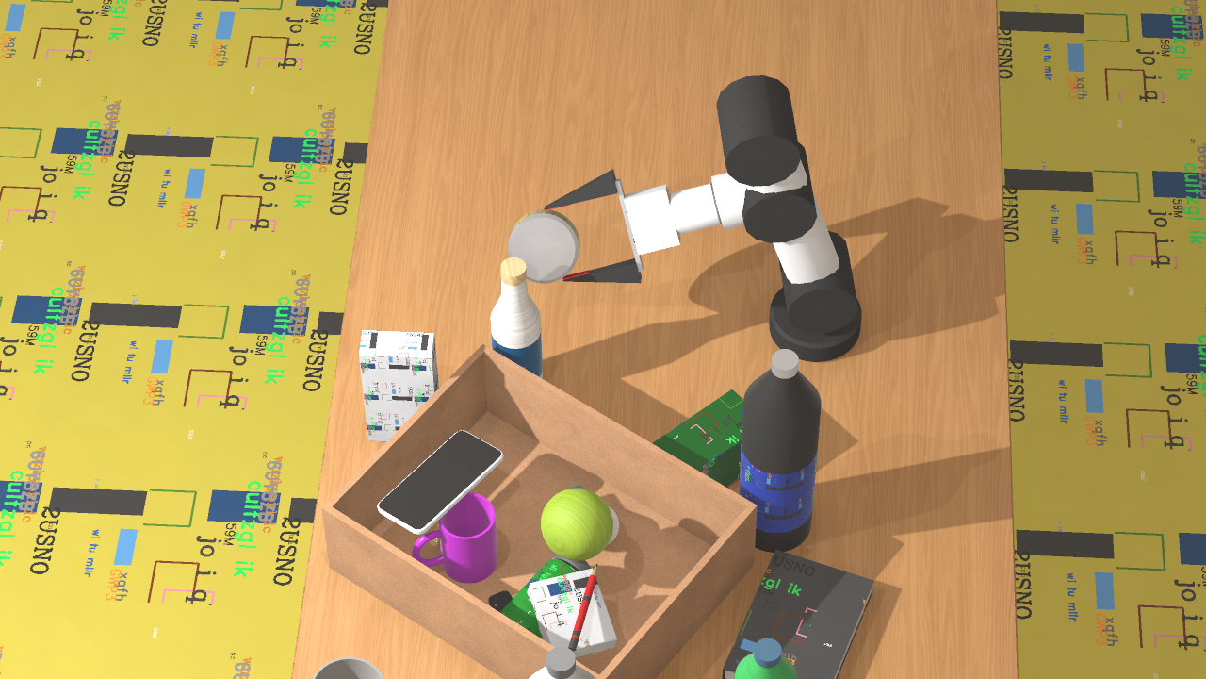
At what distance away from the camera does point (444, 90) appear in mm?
4076

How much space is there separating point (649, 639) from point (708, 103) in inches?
36.27

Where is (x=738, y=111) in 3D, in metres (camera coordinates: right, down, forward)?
(0.155, -0.261, 3.493)

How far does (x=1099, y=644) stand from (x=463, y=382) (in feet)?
4.073

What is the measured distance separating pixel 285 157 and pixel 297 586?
2.796ft

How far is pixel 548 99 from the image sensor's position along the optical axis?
13.333 feet

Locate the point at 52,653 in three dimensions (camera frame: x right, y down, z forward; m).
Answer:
(-0.797, 0.454, 4.414)

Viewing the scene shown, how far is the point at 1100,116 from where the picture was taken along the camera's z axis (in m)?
5.065

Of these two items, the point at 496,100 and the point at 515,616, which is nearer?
the point at 515,616

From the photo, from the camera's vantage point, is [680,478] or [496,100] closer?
[680,478]

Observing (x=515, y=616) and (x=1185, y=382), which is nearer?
(x=515, y=616)

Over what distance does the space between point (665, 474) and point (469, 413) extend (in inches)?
10.87

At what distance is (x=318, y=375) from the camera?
4731mm

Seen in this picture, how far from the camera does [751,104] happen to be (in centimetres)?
349.1

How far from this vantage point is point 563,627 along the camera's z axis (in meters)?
3.451

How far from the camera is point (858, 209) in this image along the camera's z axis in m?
3.938

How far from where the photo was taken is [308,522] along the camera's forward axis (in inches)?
179.36
